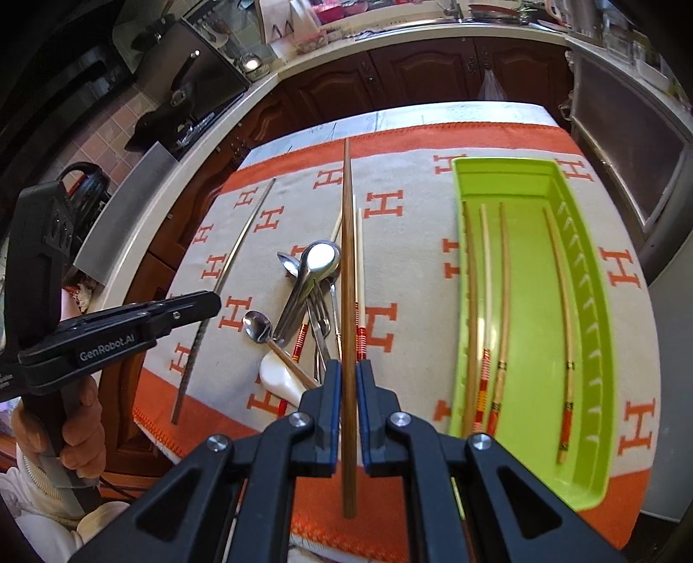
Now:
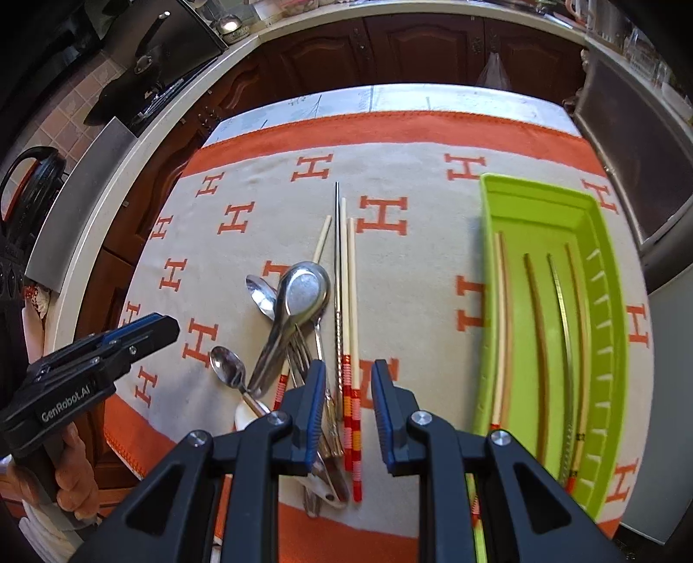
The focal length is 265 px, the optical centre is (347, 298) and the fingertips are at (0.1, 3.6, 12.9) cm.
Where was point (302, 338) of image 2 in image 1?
[321, 293]
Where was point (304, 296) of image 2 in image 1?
[322, 258]
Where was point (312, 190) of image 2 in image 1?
[330, 194]
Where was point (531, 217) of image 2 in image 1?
[505, 191]
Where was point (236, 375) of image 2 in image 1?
[264, 330]
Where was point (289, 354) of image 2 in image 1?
[309, 307]
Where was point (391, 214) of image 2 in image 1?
[391, 203]
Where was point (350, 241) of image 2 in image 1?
[359, 224]
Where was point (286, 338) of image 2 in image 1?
[306, 292]
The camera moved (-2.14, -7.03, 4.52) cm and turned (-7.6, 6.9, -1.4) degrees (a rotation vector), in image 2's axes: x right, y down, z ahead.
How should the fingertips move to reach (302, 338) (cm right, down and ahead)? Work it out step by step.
In image 1: (321, 293)
Lens distortion: small
With the camera's turn undone = (321, 293) rotated by (7.6, -6.9, 1.4) degrees = (288, 256)
Disparity in y = 256 - 338 = -82 px
Pixels from centre = 256 - 298 = -42 px
Depth = (focal length × move down - pixels from centre × move ahead) / disparity = (265 × (-7.03) - (-42) × 4.52) / (-82) = (-1862.95 - (-189.84)) / (-82) = -1673.11 / (-82) = 20.4 cm
Right of the camera = (x - centre x) × depth / focal length = (302 - 347) × 20.4 / 265 = -3.5 cm
Down from the camera = (y - centre y) × depth / focal length = (338 - 298) × 20.4 / 265 = 3.1 cm
From the fingertips = (right, down, depth) - fingertips = (-3.5, 3.1, 20.4) - (0.1, 3.6, 12.9) = (-3.6, -0.5, 7.5) cm
Is that point where the fingertips would close? no
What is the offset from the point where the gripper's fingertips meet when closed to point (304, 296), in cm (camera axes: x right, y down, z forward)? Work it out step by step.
In image 1: (322, 258)
Lens distortion: small
With the camera's turn undone = (322, 258) rotated by (7.6, -6.9, 1.4) degrees = (289, 219)
Disparity in y = 219 - 296 = -77 px
Pixels from centre = 219 - 298 = -79 px
Depth = (focal length × move down - pixels from centre × move ahead) / disparity = (265 × (-7.03) - (-79) × 4.52) / (-77) = (-1862.95 - (-357.08)) / (-77) = -1505.87 / (-77) = 19.6 cm
Right of the camera = (x - centre x) × depth / focal length = (304 - 347) × 19.6 / 265 = -3.2 cm
Down from the camera = (y - centre y) × depth / focal length = (296 - 298) × 19.6 / 265 = -0.1 cm
From the fingertips = (right, down, depth) - fingertips = (-3.2, -0.1, 19.6) - (0.1, 3.6, 12.9) = (-3.3, -3.7, 6.7) cm
Is that point where the fingertips would close? no
